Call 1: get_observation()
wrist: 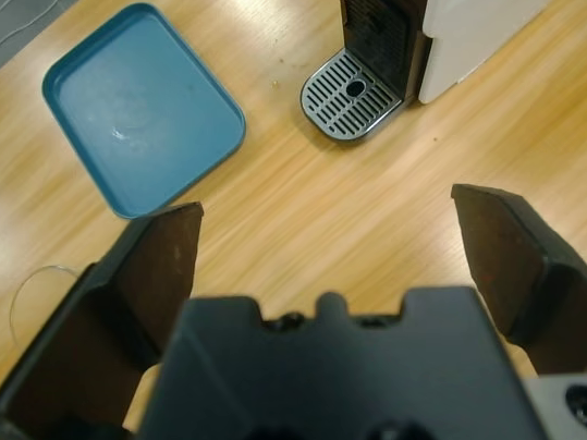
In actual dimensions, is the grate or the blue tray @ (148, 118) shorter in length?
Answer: grate
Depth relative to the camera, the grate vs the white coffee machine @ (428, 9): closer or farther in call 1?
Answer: farther
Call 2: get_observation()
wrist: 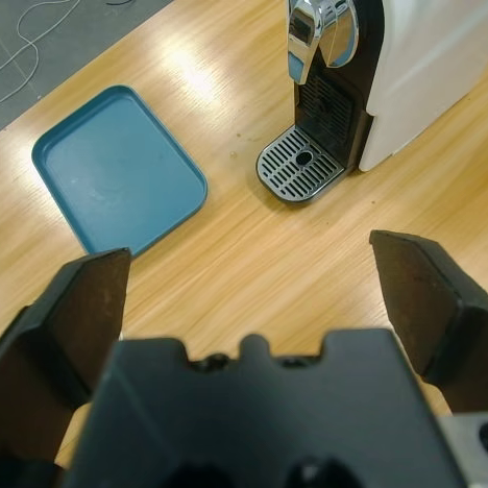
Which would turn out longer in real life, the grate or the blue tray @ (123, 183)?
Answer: blue tray
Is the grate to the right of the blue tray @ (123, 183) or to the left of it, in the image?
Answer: right
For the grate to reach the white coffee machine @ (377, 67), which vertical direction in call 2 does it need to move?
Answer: up
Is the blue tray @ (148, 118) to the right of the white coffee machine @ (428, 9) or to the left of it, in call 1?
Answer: left
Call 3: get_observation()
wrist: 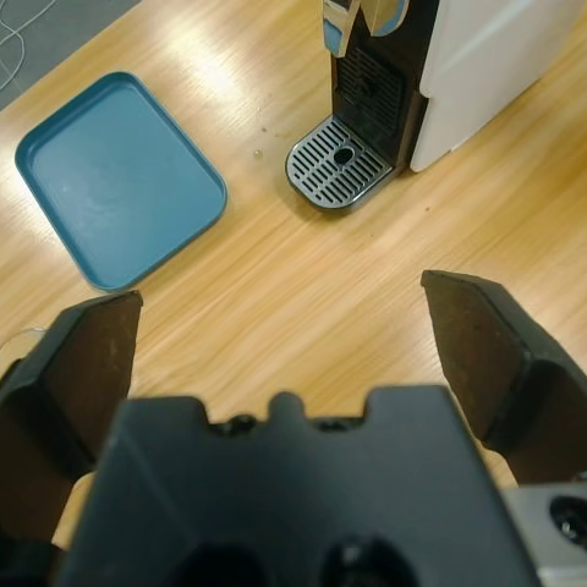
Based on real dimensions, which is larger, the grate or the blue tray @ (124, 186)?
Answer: blue tray
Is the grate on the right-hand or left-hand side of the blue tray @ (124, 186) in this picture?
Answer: right
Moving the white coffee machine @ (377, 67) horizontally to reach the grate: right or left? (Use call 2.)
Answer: left
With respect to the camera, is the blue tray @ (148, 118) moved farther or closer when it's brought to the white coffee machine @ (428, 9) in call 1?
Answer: closer
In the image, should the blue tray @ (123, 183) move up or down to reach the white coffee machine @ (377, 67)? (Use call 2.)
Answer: up
